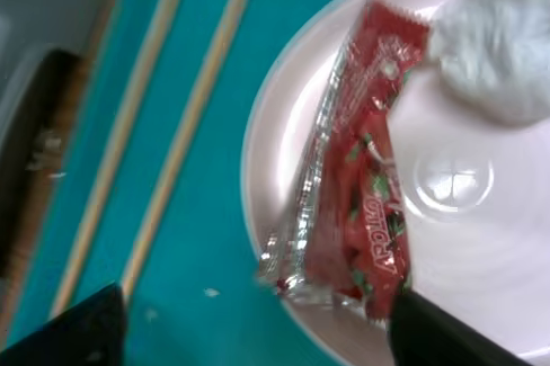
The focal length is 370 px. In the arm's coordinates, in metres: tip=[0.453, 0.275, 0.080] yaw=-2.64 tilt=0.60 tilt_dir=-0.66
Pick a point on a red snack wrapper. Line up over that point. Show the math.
Red snack wrapper: pixel (356, 173)
Going straight down, the gripper lands at: (296, 268)
Gap right in the picture ~ 0.026 m
Gap up in the picture ~ 0.041 m
Picture right, in the arm's axes = (cos(yaw), sin(yaw)) = (cos(-2.64), sin(-2.64)) = (-0.877, -0.481)
Picture up, in the arm's axes = (-sin(yaw), cos(yaw)) = (0.481, -0.877)
Move = gap right * picture right + gap up * picture up = 0.026 * (-0.877, -0.481) + 0.041 * (0.481, -0.877) = (-0.003, -0.048) m
New position = tip + move = (0.453, 0.275) + (-0.003, -0.048) = (0.450, 0.227) m
Length of the move = sqrt((-0.003)**2 + (-0.048)**2) = 0.048 m
Lined up already (within 0.02 m)? 0.048 >= 0.02, so no
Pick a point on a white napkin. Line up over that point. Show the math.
White napkin: pixel (530, 48)
Going straight down, the gripper lands at: (296, 268)
Gap right in the picture ~ 0.084 m
Gap up in the picture ~ 0.079 m
Picture right, in the arm's axes = (cos(yaw), sin(yaw)) = (cos(-2.64), sin(-2.64)) = (-0.877, -0.481)
Picture up, in the arm's axes = (-sin(yaw), cos(yaw)) = (0.481, -0.877)
Move = gap right * picture right + gap up * picture up = 0.084 * (-0.877, -0.481) + 0.079 * (0.481, -0.877) = (-0.036, -0.110) m
New position = tip + move = (0.453, 0.275) + (-0.036, -0.110) = (0.417, 0.165) m
Length of the move = sqrt((-0.036)**2 + (-0.110)**2) = 0.116 m
Lined up already (within 0.02 m)? 0.116 >= 0.02, so no
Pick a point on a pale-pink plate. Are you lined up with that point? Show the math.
Pale-pink plate: pixel (485, 230)
Going straight down, the gripper lands at: (296, 268)
Gap right in the picture ~ 0.079 m
Gap up in the picture ~ 0.017 m
Picture right, in the arm's axes = (cos(yaw), sin(yaw)) = (cos(-2.64), sin(-2.64)) = (-0.877, -0.481)
Picture up, in the arm's axes = (-sin(yaw), cos(yaw)) = (0.481, -0.877)
Move = gap right * picture right + gap up * picture up = 0.079 * (-0.877, -0.481) + 0.017 * (0.481, -0.877) = (-0.061, -0.053) m
New position = tip + move = (0.453, 0.275) + (-0.061, -0.053) = (0.392, 0.222) m
Length of the move = sqrt((-0.061)**2 + (-0.053)**2) = 0.081 m
Lined up (within 0.02 m)? 0.081 >= 0.02, so no
